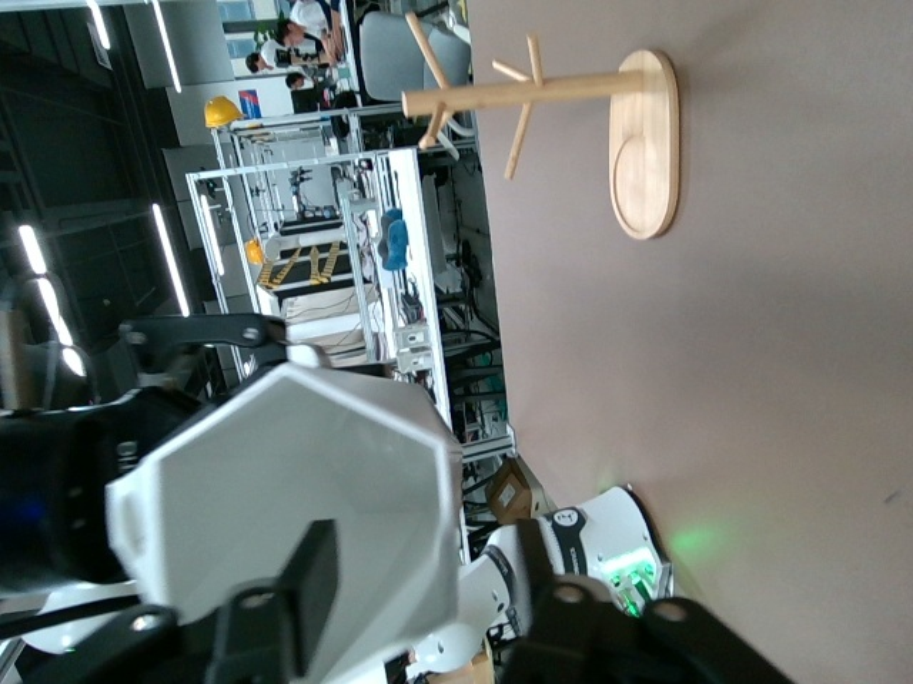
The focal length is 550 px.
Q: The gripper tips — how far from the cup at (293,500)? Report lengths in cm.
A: about 4.9 cm
